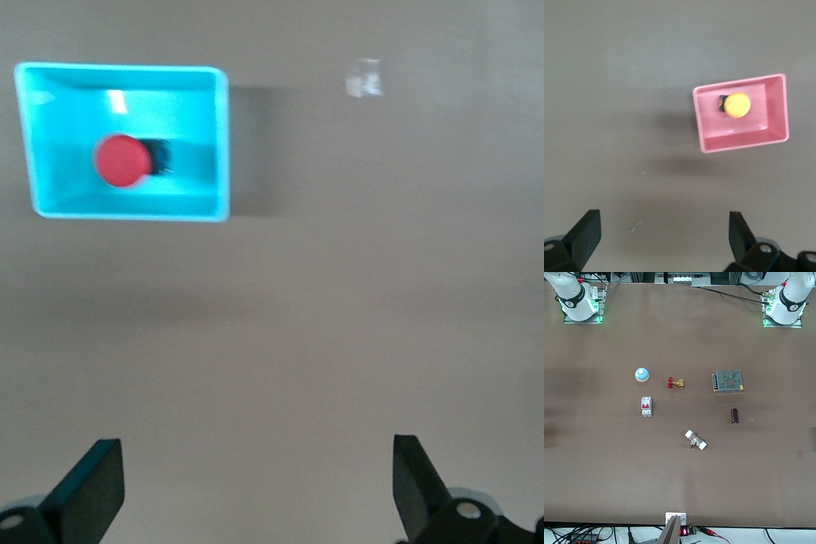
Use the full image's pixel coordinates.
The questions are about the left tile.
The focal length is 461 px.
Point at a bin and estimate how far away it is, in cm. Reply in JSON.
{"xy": [204, 140], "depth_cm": 40.1}
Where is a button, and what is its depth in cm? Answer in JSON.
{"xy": [122, 162], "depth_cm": 33.0}
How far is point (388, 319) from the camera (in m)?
0.453
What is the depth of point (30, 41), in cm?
37.7
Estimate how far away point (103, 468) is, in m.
0.135
